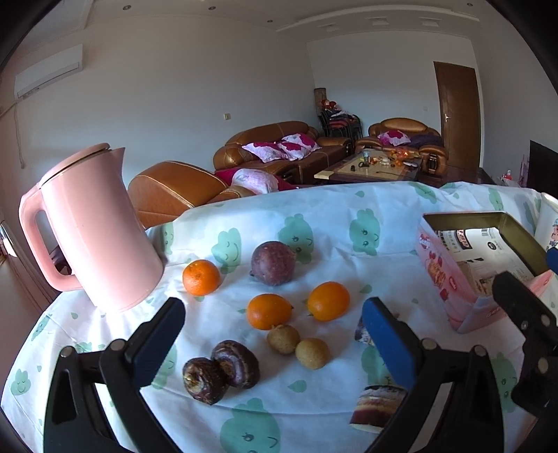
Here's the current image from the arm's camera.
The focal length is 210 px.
gripper aperture needed for the purple passion fruit in cm? Round it. Say it as you would aloud. -> five centimetres
Need depth of the pink kettle from the camera. Give it in cm. Round it. Say it as you would aloud. -> nineteen centimetres
